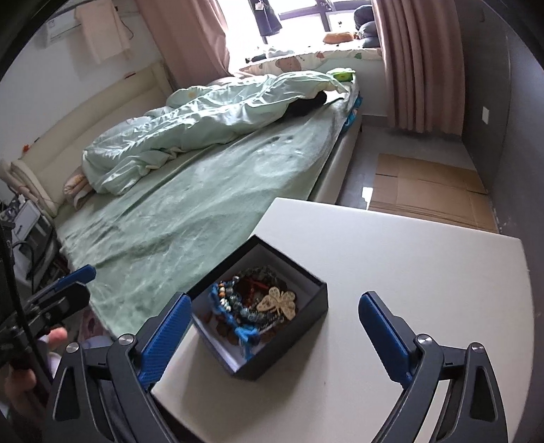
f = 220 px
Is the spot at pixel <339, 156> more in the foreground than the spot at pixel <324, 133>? no
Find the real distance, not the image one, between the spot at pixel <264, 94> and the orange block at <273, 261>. no orange block visible
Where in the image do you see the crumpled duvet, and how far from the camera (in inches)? <208, 122>, 25.9 in
